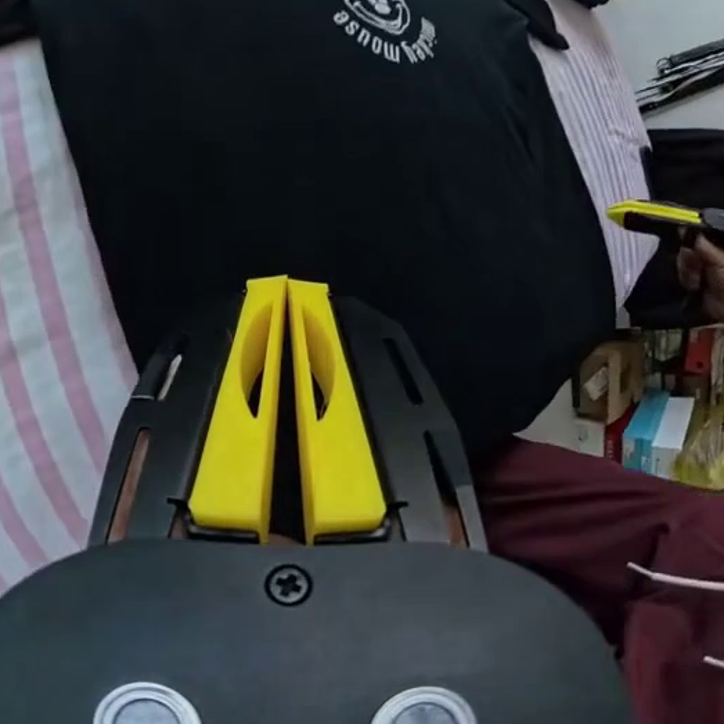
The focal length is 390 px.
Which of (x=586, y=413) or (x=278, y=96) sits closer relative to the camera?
(x=278, y=96)

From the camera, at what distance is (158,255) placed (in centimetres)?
17.9

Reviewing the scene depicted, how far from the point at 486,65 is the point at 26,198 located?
435 mm

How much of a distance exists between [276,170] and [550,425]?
1733 mm

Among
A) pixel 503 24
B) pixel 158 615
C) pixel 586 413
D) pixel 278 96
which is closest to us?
pixel 158 615

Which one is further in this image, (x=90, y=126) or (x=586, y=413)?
(x=586, y=413)

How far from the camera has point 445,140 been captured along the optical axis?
29.4 cm

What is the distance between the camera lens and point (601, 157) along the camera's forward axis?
502 millimetres

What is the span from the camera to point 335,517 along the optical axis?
0.068 m

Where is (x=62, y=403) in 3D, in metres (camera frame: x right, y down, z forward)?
(-0.151, 0.029, 0.163)

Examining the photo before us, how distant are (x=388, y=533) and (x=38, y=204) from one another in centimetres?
21.1

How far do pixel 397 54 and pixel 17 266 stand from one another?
32.0 cm

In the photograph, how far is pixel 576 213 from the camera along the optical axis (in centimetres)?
43.2

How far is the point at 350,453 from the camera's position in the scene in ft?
0.254

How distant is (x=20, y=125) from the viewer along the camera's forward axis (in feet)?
0.407

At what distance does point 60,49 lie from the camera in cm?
12.3

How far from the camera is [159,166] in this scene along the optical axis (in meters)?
0.172

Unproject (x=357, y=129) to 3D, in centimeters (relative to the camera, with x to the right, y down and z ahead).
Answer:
(0.3, -16.1, 24.2)

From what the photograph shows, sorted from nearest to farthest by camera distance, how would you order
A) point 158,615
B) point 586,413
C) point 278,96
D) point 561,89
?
point 158,615
point 278,96
point 561,89
point 586,413

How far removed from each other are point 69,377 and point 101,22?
0.211m

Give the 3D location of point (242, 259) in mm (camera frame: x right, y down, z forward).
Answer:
(-66, -57, 207)

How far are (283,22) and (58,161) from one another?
0.183 meters

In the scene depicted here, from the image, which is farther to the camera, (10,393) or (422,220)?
(422,220)
